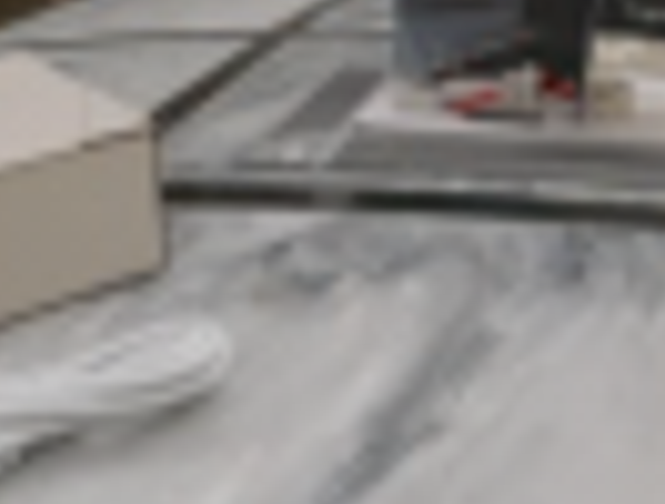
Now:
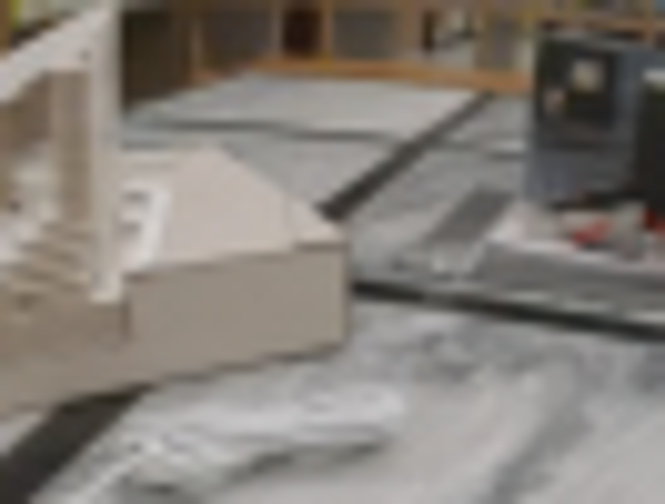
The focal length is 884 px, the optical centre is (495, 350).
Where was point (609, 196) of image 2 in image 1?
[498, 58]
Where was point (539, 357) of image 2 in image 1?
[421, 254]
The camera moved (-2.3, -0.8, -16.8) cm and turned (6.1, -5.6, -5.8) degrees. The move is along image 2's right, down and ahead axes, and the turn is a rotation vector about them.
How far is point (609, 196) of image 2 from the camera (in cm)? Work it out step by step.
Match in image 1: (498, 58)
Lens distortion: too large to triangulate
Estimated depth ≈ 99.3 cm
